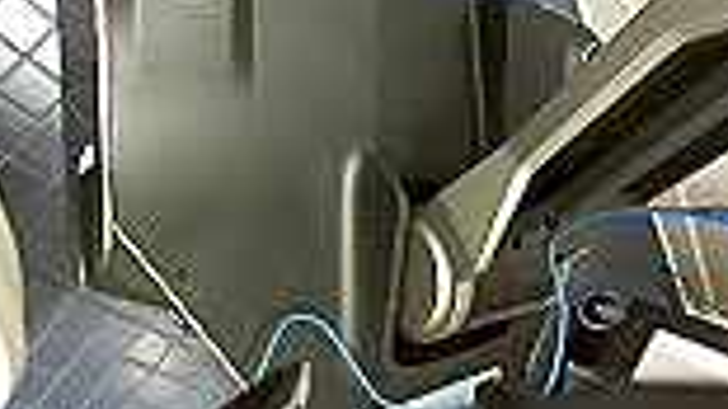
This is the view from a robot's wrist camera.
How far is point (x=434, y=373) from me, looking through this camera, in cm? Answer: Approx. 47.0 centimetres.
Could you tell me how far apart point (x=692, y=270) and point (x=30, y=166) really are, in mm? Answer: Approx. 2082 millimetres.
